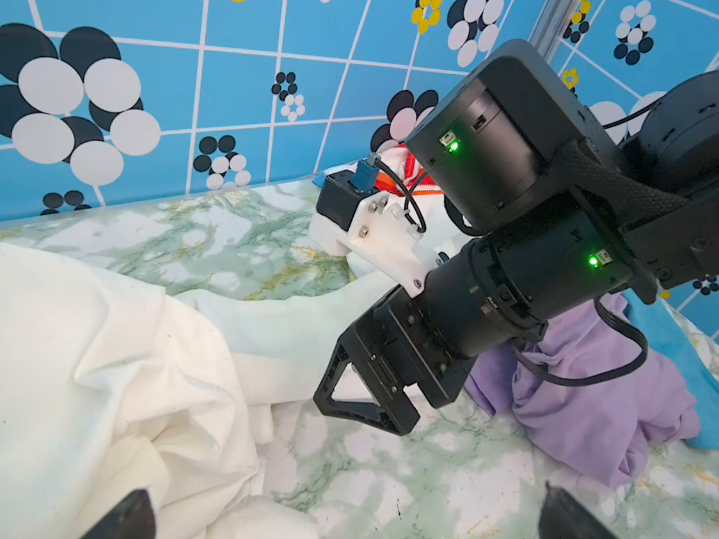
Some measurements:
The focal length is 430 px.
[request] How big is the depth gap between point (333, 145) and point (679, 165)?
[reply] Around 51.3 cm.
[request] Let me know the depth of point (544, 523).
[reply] Around 9.4 cm.
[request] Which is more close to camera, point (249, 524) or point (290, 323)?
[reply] Point (249, 524).
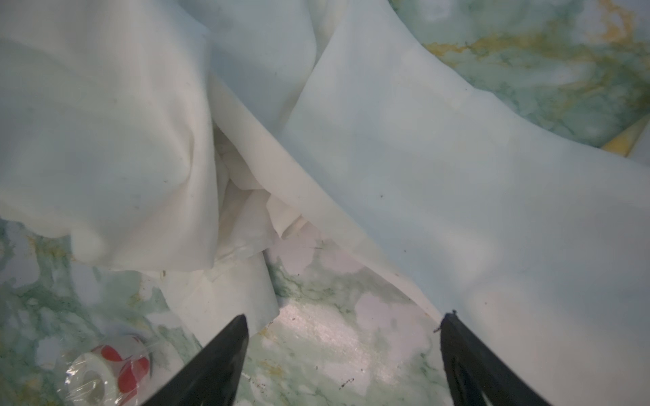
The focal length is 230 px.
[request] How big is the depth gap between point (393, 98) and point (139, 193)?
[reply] Around 7.1 cm.
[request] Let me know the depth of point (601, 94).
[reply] Around 14.3 cm.
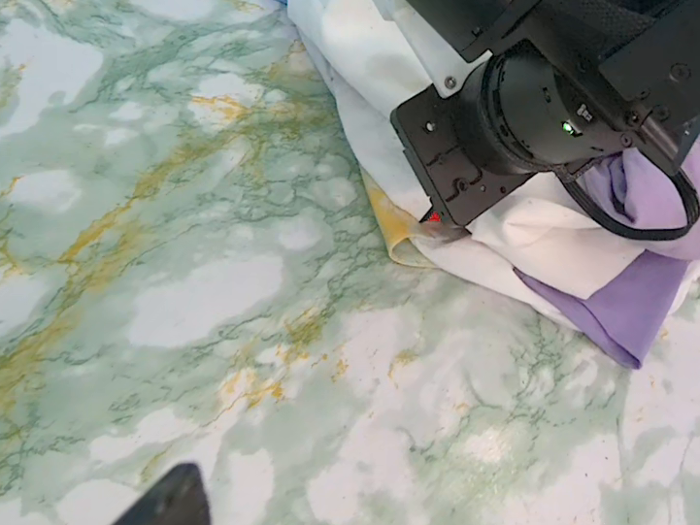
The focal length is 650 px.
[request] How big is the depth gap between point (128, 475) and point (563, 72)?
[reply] Around 13.4 cm.
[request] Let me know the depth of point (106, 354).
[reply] Around 37.3 cm.
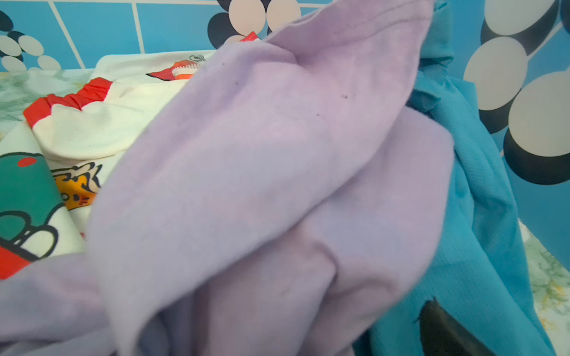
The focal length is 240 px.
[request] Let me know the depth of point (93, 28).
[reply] Around 35.3 cm.
